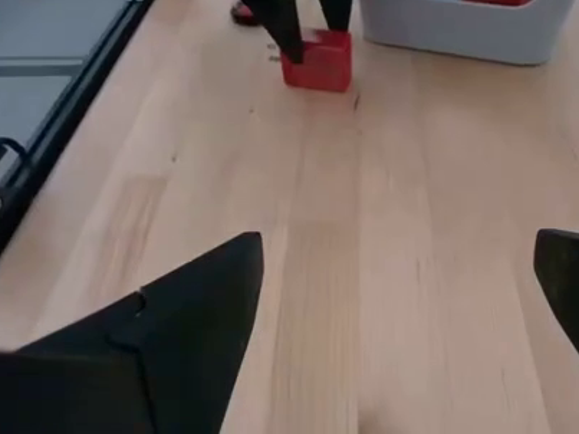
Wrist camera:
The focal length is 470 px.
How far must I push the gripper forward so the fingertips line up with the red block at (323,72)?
30.4 cm

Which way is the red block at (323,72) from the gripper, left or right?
Left

